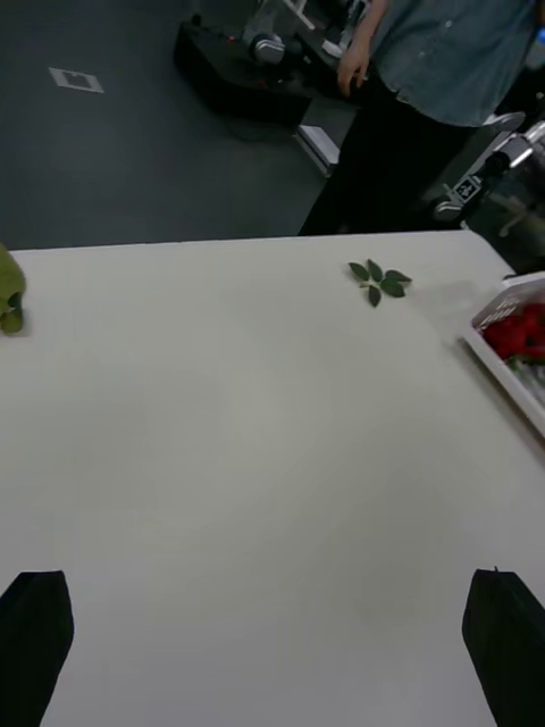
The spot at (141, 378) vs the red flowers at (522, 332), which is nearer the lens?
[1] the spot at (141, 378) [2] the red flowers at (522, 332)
[1]
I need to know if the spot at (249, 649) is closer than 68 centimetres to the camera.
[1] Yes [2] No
[1]
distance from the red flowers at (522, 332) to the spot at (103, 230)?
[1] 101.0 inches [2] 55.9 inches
[2]
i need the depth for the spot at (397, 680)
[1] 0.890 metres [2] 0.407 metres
[2]
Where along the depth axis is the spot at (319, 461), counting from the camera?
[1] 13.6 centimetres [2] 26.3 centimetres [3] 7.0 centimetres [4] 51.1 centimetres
[4]
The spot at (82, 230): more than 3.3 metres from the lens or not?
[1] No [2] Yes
[1]
